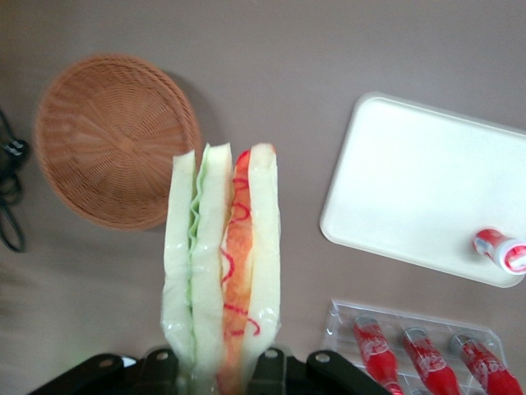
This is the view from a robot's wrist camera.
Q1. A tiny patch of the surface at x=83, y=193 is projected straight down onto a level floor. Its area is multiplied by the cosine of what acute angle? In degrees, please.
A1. 50°

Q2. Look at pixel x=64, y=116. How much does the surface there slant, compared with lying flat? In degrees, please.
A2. 51°

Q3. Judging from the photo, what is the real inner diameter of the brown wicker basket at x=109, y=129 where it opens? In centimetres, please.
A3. 26.8 centimetres

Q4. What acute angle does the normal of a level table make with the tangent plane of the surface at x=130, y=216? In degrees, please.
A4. 41°

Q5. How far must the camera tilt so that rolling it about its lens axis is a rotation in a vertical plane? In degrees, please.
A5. 78°

